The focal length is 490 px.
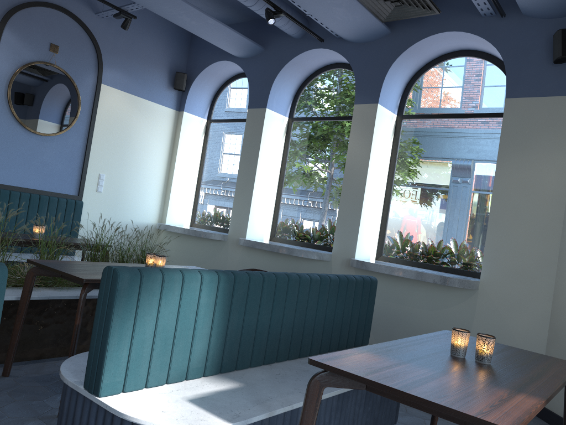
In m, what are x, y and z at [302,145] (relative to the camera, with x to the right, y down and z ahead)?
(0.26, -0.89, 6.47)

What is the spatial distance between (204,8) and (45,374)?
4.98m

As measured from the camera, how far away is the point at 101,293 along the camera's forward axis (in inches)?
76.7

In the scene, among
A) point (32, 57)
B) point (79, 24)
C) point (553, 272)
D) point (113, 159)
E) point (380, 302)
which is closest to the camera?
point (553, 272)

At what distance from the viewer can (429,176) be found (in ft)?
17.6

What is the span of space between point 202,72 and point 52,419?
549 cm

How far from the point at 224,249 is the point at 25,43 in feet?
10.9

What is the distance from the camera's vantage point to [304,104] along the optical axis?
6.53 m

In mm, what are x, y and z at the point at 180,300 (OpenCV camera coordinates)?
(-450, 385, 2152)

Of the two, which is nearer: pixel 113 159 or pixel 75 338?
pixel 75 338

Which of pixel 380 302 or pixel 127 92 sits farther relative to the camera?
pixel 127 92

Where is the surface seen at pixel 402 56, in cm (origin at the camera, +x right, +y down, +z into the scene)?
(127, -166, 522)

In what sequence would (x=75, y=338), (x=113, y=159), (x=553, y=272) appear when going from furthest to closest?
(x=113, y=159), (x=553, y=272), (x=75, y=338)

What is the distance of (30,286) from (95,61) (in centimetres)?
398

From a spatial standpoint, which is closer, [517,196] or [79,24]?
[517,196]

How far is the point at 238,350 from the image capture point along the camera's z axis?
8.17ft

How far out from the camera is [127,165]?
6737 mm

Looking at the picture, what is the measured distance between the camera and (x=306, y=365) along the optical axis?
9.17ft

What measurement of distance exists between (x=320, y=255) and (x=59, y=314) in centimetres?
269

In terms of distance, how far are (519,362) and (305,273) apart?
1235 mm

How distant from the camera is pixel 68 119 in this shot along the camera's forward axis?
601 centimetres

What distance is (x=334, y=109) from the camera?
245 inches

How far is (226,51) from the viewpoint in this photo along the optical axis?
6.51 m
